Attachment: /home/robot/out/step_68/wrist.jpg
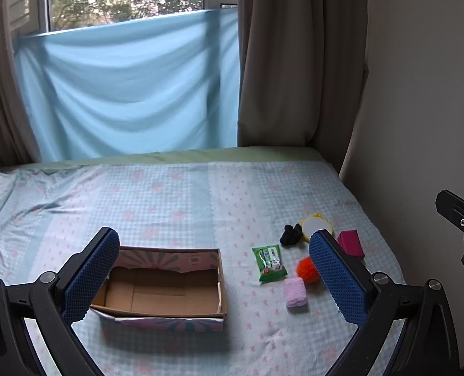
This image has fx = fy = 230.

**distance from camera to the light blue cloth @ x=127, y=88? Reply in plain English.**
That's 96 centimeters.

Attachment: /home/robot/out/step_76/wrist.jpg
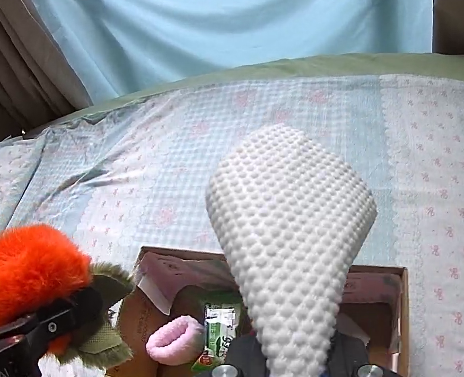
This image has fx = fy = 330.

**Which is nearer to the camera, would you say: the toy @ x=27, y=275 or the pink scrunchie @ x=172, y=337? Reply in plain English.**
The toy.

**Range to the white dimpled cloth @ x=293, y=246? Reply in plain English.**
About 10 centimeters from the camera.

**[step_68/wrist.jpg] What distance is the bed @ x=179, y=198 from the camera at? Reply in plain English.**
The camera is 77 centimeters from the bed @ x=179, y=198.

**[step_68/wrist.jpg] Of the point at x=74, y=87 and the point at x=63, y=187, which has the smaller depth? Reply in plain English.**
The closer one is the point at x=63, y=187.

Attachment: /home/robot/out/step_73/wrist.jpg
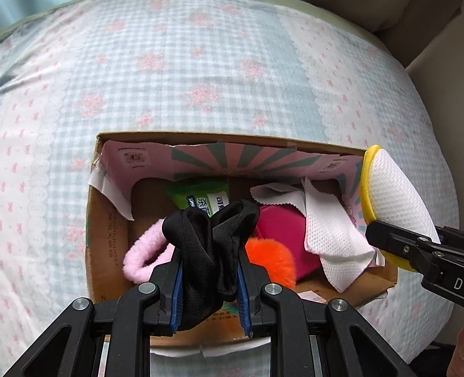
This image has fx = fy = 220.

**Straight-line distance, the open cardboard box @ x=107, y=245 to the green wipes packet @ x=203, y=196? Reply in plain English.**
11 centimeters

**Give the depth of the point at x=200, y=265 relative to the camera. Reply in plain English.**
That's 9 centimeters.

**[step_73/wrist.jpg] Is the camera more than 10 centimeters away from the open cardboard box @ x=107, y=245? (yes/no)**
Yes

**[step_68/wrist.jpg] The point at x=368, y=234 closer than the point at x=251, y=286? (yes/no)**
No

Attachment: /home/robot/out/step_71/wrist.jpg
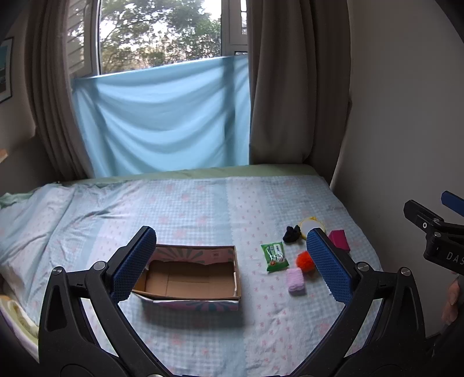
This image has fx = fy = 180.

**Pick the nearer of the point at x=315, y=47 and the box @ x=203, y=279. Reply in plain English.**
The box @ x=203, y=279 is nearer.

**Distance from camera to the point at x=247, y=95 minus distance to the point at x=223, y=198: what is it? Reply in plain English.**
It's 21 centimeters farther away.

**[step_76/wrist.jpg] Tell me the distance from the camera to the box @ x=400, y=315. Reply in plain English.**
Approximately 25 centimeters.

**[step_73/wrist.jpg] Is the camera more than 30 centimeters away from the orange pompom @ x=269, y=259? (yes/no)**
No

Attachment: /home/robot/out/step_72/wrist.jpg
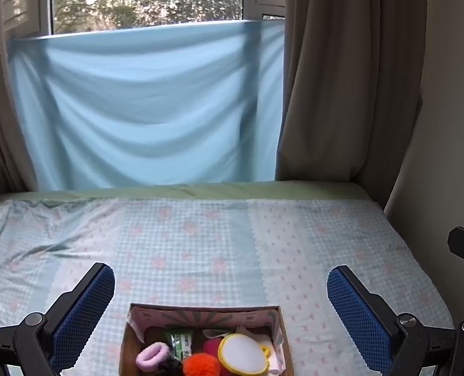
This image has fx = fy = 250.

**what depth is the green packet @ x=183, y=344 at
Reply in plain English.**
I'd estimate 45 centimeters.

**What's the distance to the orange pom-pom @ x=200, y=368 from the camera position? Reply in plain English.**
38 centimeters, roughly.

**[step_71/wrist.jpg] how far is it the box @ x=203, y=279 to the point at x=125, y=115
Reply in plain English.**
Straight line: 108 centimeters.

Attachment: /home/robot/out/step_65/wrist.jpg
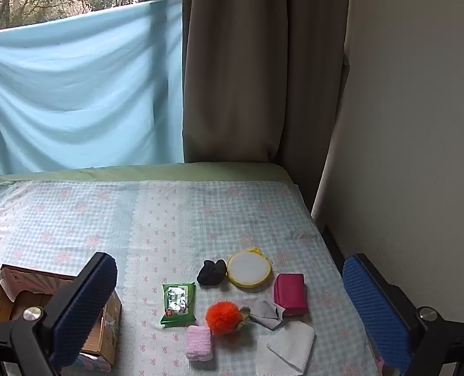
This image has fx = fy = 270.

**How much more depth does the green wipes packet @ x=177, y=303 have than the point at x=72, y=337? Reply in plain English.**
47 centimeters farther.

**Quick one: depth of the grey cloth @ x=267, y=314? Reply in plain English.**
Depth: 55 centimeters.

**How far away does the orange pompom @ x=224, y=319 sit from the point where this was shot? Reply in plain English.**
I'd say 49 centimeters.

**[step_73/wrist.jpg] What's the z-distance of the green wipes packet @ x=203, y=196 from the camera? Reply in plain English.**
23 centimeters from the camera.

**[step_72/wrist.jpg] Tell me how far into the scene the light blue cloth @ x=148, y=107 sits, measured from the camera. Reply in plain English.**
Somewhere near 100 centimeters.

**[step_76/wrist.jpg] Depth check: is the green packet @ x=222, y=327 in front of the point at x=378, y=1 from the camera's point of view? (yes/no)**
Yes

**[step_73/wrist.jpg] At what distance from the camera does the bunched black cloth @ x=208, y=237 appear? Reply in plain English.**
Close to 10 centimeters.

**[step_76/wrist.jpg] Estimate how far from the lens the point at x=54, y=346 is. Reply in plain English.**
About 14 centimeters from the camera.

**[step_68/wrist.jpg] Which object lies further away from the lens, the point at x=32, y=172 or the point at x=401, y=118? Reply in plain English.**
Looks like the point at x=32, y=172.

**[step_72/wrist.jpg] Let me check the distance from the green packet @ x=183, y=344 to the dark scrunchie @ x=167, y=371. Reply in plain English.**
I'd say 7 centimeters.

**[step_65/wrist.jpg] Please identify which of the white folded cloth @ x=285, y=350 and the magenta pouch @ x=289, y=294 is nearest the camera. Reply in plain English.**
It's the white folded cloth.

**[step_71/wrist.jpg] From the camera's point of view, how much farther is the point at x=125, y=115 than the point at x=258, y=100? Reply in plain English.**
14 centimeters.

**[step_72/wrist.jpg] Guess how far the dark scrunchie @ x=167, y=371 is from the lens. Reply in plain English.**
38 centimeters.

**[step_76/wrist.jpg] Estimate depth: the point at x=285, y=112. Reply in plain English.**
The depth is 62 centimeters.

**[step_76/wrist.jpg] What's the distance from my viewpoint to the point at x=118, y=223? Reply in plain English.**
Somewhere near 60 centimeters.

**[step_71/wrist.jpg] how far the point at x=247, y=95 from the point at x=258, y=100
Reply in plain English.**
Close to 22 centimeters.

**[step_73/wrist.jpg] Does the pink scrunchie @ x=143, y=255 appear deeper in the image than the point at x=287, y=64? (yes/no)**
No

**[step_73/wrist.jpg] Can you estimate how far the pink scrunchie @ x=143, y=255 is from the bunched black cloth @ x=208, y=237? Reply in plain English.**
About 12 centimeters.

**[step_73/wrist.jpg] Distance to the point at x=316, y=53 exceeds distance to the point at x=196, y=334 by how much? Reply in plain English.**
Close to 25 centimeters.

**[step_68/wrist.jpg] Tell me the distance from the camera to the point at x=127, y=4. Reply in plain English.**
Roughly 71 centimeters from the viewpoint.

